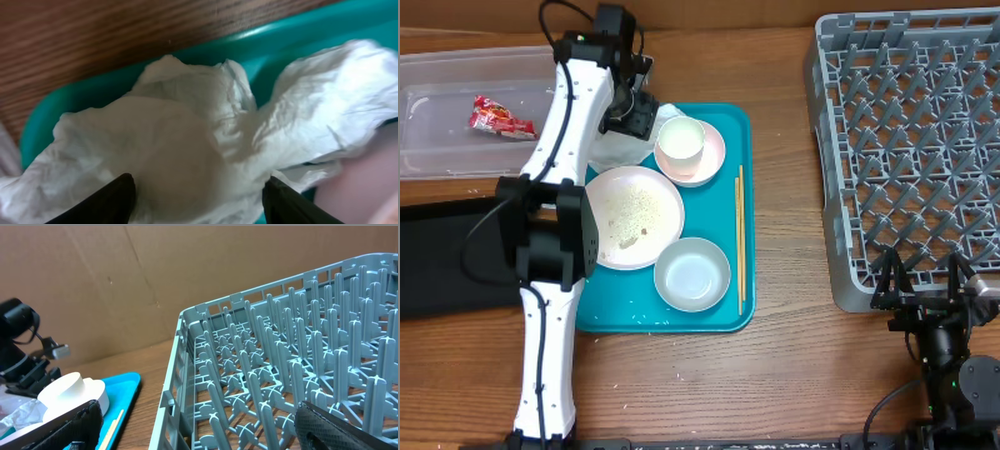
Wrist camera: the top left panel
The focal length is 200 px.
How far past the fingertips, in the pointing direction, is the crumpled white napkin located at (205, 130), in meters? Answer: 0.008 m
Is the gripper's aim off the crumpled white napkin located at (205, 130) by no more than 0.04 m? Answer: yes
